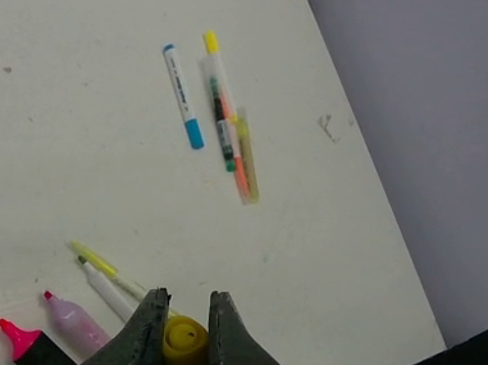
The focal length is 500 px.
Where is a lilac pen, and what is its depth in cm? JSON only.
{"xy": [73, 323], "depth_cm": 36.6}
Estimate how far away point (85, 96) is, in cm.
45.9
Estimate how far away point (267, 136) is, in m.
0.616
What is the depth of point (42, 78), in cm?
43.7
